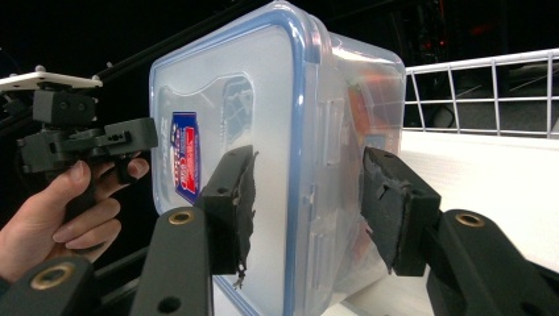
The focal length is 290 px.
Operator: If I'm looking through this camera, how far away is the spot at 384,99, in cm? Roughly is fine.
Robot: About 14 cm.
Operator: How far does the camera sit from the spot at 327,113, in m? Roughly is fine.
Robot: About 0.09 m.
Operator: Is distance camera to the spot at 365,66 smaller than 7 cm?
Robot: No.
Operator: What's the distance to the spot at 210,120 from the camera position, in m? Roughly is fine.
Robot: About 0.17 m.
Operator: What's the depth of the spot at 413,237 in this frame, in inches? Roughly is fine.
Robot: About 3 in.
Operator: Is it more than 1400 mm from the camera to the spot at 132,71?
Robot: No.
